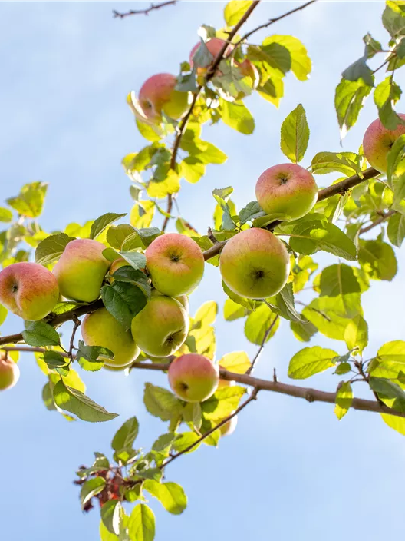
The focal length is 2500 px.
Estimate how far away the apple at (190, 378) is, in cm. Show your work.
Opposite edges: (167, 378), (219, 378)
True span ≈ 6.4 cm
Span in pixels = 219 - 167 = 52 px
Distance = focal length × true span / span in pixels = 2500 × 6.4 / 52 = 307.7 cm
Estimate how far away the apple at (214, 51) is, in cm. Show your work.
Opposite edges: (191, 67), (225, 40)
True span ≈ 5.9 cm
Span in pixels = √((225 - 191)² + (67 - 40)²) = 43 px
Distance = focal length × true span / span in pixels = 2500 × 5.9 / 43 = 343.0 cm
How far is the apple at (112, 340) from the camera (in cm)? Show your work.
Opposite edges: (87, 315), (131, 364)
True span ≈ 7.1 cm
Span in pixels = √((131 - 87)² + (364 - 315)²) = 66 px
Distance = focal length × true span / span in pixels = 2500 × 7.1 / 66 = 268.9 cm
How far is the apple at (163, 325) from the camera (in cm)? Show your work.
Opposite edges: (160, 295), (160, 358)
True span ≈ 6.7 cm
Span in pixels = 358 - 295 = 63 px
Distance = focal length × true span / span in pixels = 2500 × 6.7 / 63 = 265.9 cm
